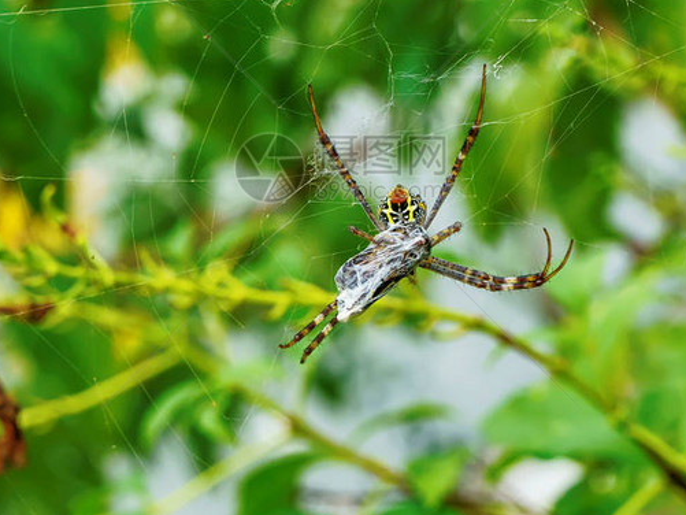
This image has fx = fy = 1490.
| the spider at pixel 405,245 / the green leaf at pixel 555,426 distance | 0.052 m |
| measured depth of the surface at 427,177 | 0.251 m |
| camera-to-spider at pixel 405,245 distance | 0.230 m |
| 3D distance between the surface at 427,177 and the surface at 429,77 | 0.017 m |
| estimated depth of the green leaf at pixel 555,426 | 0.259 m |
